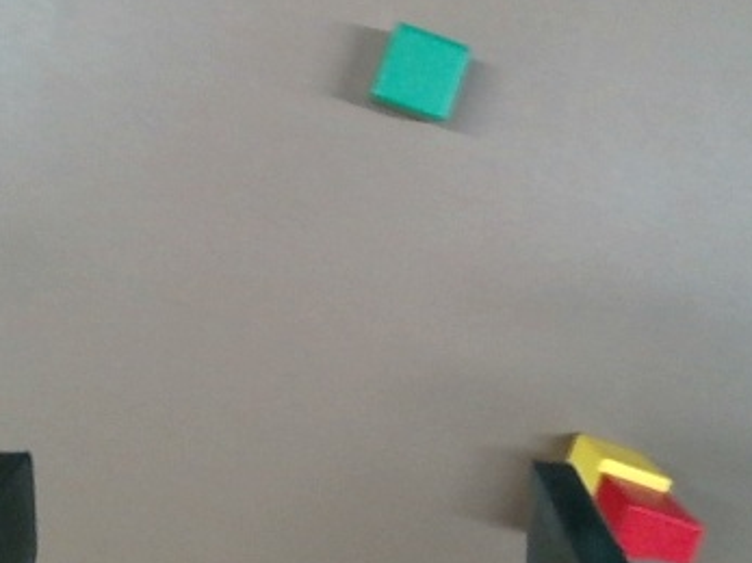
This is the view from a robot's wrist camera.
**Does the hand have to go higher or lower in its camera image to point at the green cube seen at (423, 63)?**
up

**Measure how far the red block is from the gripper's fingertips. Measure in inches. Leave out the unit.**
16.4

**You're trying to reach the green cube seen at (423, 63). Move left or right?**
right

**Tool tip moves 20 inches along its heading. Still short of the green cube seen at (423, 63) afterwards?**
No

